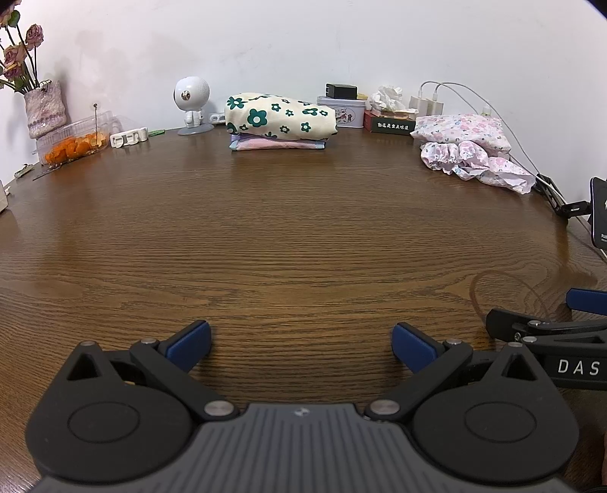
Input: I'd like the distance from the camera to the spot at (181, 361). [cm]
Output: 10.7 centimeters
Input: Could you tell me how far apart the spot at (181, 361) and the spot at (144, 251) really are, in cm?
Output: 15.2 centimeters
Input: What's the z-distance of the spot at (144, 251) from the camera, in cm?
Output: 22.2 centimeters
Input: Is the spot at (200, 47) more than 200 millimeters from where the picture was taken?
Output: yes
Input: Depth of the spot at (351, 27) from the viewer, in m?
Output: 0.498 meters
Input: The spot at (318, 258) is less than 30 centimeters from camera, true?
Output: yes
